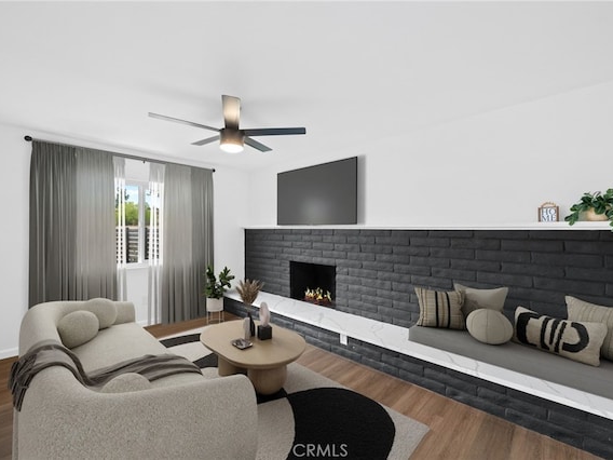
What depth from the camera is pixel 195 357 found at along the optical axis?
3.04 m

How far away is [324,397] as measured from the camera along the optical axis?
2346 mm

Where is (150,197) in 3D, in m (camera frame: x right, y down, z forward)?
(-2.24, -0.47, 4.04)

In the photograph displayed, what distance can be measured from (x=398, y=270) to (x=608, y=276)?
161cm

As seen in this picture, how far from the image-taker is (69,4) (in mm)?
1360

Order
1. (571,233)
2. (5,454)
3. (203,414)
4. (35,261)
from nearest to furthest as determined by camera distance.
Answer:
(203,414) < (5,454) < (571,233) < (35,261)

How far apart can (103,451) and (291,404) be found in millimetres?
1572

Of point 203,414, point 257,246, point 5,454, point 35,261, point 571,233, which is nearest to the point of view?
point 203,414

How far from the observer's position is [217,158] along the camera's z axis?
4268 millimetres

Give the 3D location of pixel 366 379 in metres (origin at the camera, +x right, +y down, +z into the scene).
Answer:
(0.55, 1.38, 2.68)

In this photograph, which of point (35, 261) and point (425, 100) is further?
point (35, 261)

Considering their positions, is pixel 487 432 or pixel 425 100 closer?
pixel 487 432

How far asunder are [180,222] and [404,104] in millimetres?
3369

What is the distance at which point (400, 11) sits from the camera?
1456 millimetres

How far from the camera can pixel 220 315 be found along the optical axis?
4.45 metres

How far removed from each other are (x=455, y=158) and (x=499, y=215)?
0.68 meters

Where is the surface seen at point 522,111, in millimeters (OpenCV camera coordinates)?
(1842, -1009, 2520)

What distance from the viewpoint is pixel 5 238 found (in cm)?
293

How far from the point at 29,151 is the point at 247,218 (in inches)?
118

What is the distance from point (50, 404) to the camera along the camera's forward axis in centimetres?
97

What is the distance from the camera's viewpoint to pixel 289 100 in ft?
7.89

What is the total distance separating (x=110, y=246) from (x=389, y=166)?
3.59 metres

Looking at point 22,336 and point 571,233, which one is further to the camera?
point 571,233
